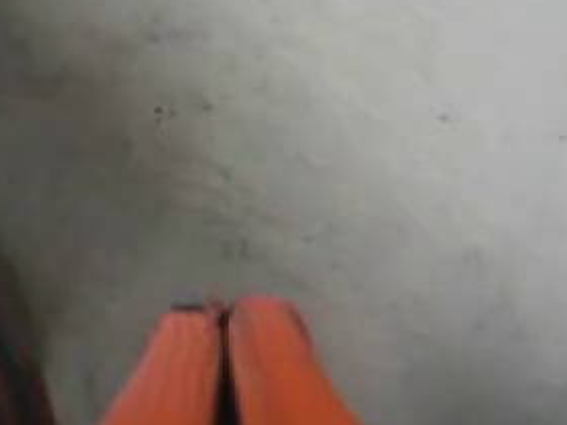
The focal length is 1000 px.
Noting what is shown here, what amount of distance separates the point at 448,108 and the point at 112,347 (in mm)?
73

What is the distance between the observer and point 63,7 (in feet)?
0.567

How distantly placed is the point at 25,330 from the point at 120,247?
0.080 feet

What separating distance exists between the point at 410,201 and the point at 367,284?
1.6cm

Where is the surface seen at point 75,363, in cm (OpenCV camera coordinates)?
(-3.8, 2.7, 18.3)

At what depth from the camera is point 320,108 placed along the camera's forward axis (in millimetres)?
168

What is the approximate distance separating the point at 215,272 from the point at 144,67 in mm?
38

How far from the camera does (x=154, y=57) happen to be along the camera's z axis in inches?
6.75

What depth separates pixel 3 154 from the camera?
179mm

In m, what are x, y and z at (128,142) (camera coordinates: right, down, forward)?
(-0.027, -0.012, 0.175)

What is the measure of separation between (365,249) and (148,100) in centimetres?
4.5

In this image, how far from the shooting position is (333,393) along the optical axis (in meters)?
0.096

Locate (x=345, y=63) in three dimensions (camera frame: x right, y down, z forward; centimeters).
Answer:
(1.0, -2.5, 16.6)

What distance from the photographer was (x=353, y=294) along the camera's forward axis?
0.567ft

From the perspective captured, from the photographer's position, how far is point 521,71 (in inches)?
6.39

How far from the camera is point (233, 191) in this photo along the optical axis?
0.173 m

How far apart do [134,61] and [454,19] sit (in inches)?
2.17

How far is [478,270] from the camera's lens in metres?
0.169
